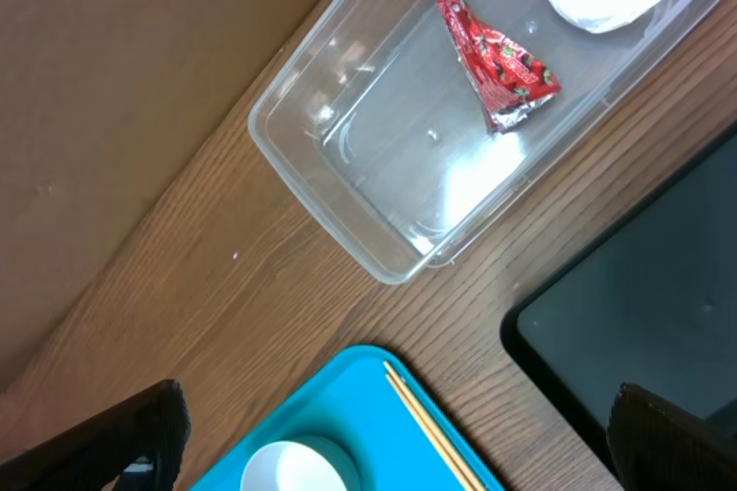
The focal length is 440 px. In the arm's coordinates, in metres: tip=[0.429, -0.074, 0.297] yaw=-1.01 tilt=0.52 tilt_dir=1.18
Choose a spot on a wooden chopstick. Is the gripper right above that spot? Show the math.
Wooden chopstick: at (449, 449)
Where the gripper would land: (509, 278)
Offset right in the image ≈ -0.050 m
Offset up in the image ≈ -0.156 m
Image right, in the arm's axes = (cos(yaw), sin(yaw)) = (cos(-1.01), sin(-1.01)) = (0.532, -0.847)
Image up, in the arm's axes = (-sin(yaw), cos(yaw)) = (0.847, 0.532)
Move = offset right × image right + offset up × image up = -0.050 × (0.532, -0.847) + (-0.156) × (0.847, 0.532) = (-0.159, -0.041) m
Target = tip + move = (0.429, -0.074) + (-0.159, -0.041) = (0.270, -0.115) m
Distance to move = √((-0.159)² + (-0.041)²) = 0.164 m
Lined up (within 0.02 m)? 0.164 ≥ 0.02, so no
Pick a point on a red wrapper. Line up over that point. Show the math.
Red wrapper: at (513, 81)
Where the gripper would land: (509, 278)
Offset right in the image ≈ 0.005 m
Offset up in the image ≈ 0.164 m
Image right, in the arm's axes = (cos(yaw), sin(yaw)) = (cos(-1.01), sin(-1.01)) = (0.532, -0.847)
Image up, in the arm's axes = (-sin(yaw), cos(yaw)) = (0.847, 0.532)
Move = offset right × image right + offset up × image up = 0.005 × (0.532, -0.847) + 0.164 × (0.847, 0.532) = (0.142, 0.083) m
Target = tip + move = (0.429, -0.074) + (0.142, 0.083) = (0.571, 0.009) m
Distance to move = √(0.142² + 0.083²) = 0.164 m
Lined up before moving (within 0.02 m)? 0.164 ≥ 0.02, so no
